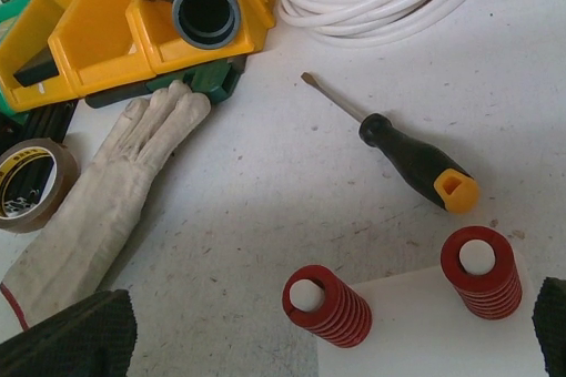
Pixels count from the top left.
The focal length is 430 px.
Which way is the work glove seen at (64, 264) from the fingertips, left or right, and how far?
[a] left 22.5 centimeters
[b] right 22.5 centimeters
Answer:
a
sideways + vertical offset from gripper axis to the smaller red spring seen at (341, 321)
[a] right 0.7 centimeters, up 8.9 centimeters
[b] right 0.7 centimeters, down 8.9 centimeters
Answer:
b
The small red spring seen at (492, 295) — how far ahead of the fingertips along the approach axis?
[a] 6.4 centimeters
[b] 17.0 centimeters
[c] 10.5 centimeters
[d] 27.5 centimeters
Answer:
a
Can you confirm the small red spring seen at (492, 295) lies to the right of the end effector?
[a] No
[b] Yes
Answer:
b
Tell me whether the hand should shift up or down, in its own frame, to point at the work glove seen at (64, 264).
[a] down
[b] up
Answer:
a
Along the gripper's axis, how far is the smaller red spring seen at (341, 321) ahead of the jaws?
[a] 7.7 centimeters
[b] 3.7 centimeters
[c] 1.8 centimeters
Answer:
a
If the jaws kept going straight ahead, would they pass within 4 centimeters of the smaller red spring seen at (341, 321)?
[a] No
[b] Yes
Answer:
a
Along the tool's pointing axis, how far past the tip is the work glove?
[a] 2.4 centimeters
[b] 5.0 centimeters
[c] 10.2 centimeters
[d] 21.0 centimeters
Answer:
d
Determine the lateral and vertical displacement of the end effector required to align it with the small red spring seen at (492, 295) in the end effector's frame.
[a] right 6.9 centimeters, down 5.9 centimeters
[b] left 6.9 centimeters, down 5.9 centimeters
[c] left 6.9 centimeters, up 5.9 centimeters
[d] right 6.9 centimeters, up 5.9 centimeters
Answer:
a
